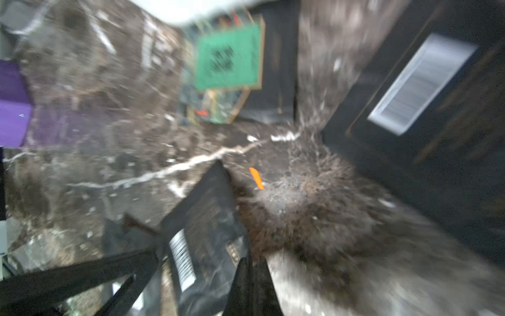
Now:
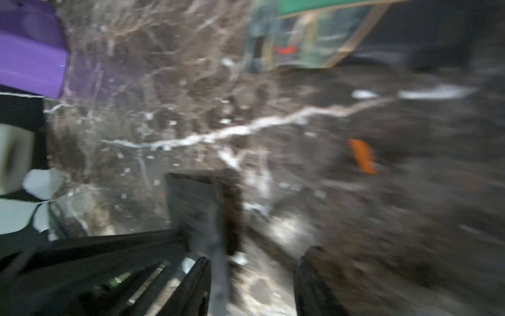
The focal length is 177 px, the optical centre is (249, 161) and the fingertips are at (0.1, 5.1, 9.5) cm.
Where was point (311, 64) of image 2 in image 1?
[219, 121]
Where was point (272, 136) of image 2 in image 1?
[203, 169]
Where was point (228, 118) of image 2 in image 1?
[173, 158]
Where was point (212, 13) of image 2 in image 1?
[155, 83]
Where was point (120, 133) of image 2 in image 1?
[85, 176]
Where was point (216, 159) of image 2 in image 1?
[167, 191]
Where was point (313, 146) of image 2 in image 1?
[229, 174]
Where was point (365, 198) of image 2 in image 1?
[261, 206]
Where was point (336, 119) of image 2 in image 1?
[240, 155]
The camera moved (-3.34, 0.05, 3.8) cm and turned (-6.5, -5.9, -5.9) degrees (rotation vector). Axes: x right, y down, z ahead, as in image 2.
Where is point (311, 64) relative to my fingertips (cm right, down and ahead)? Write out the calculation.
Same point in image 1: (219, 121)
Lens distortion: small
With the camera's turn undone = (219, 121) rotated by (6.5, 5.9, 5.9) degrees = (242, 98)
Disparity in x = 242 - 311 = -69 px
Pixels from centre = 242 - 249 = -7 px
Depth = (focal length * move right - pixels from centre * move ahead) / disparity = (177 * (-3.34) - (-7) * 3.8) / (-69) = (-591.18 - (-26.6)) / (-69) = -564.58 / (-69) = 8.2 cm
Right of the camera: about 2.9 cm
Down from the camera: about -4.2 cm
From the fingertips = (right, down, depth) - fingertips = (2.9, -4.2, 8.2) - (0.1, 5.1, 9.5) = (2.8, -9.3, -1.3) cm
Between the fingers? no
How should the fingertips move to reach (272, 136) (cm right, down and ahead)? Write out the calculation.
Same point in image 1: (203, 169)
Lens distortion: small
With the camera's turn undone = (203, 169) rotated by (6.5, 5.9, 5.9) degrees = (222, 145)
Disparity in x = 222 - 272 = -50 px
Pixels from centre = 222 - 249 = -27 px
Depth = (focal length * move right - pixels from centre * move ahead) / disparity = (177 * (-3.34) - (-27) * 3.8) / (-50) = (-591.18 - (-102.6)) / (-50) = -488.58 / (-50) = 9.8 cm
Right of the camera = (x - centre x) * depth / focal length = (272 - 249) * 9.8 / 177 = 1.3 cm
Down from the camera = (y - centre y) * depth / focal length = (136 - 161) * 9.8 / 177 = -1.4 cm
From the fingertips = (right, down, depth) - fingertips = (1.3, -1.4, 9.8) - (0.1, 5.1, 9.5) = (1.2, -6.5, 0.3) cm
Between the fingers? no
